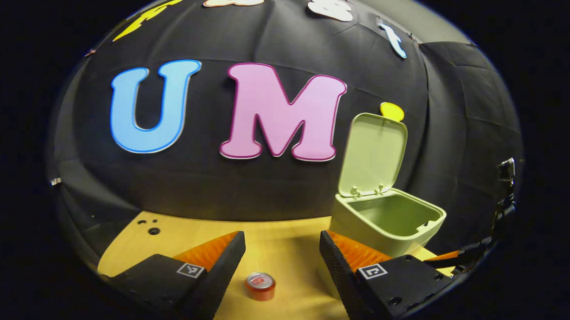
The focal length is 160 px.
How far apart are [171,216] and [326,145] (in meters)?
0.69

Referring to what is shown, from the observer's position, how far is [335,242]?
11.9cm

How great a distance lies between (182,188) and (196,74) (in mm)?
405

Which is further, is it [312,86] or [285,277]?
[312,86]

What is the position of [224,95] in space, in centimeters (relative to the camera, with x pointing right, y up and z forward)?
(-16.7, 20.4, 38.6)

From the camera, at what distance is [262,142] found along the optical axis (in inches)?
17.81

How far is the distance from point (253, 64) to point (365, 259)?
20.27 inches

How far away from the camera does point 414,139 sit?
59.7 cm

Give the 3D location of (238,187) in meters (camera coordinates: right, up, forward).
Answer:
(-0.149, -0.099, 0.490)

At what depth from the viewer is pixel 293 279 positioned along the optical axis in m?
0.32

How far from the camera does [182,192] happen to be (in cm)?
44.6

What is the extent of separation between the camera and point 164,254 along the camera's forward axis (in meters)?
0.30

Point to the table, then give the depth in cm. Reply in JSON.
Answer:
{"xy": [181, 231], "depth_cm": 44.9}

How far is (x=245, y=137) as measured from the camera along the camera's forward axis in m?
0.43

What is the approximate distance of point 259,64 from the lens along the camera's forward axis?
38.2 centimetres

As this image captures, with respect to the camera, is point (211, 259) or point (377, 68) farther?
point (377, 68)

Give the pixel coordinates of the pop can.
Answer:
(260, 285)

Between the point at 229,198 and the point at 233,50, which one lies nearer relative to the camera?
the point at 233,50

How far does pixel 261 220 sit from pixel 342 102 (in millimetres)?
563
